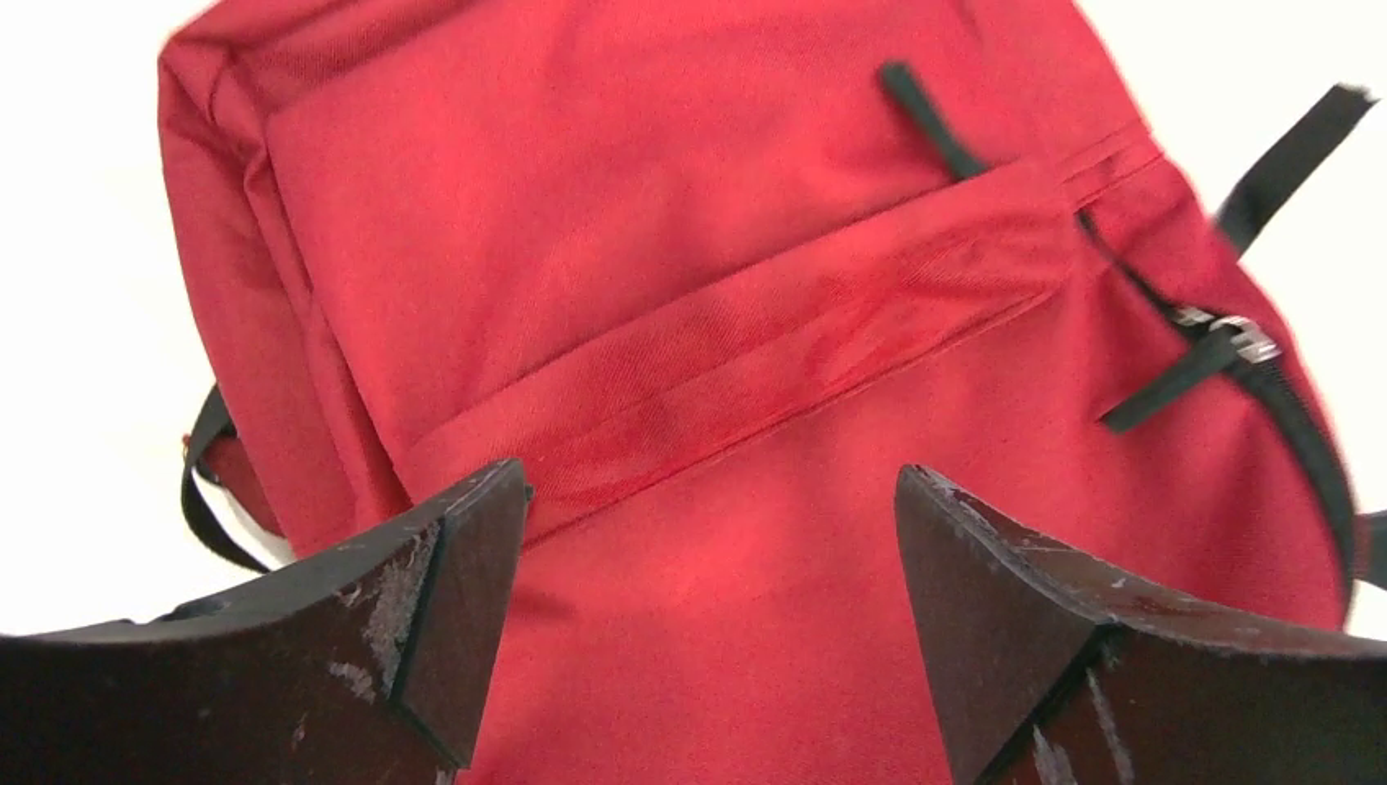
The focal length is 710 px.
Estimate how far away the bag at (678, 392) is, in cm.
23.6
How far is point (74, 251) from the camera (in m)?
0.306
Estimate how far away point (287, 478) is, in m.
0.256
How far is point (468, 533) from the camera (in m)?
0.114
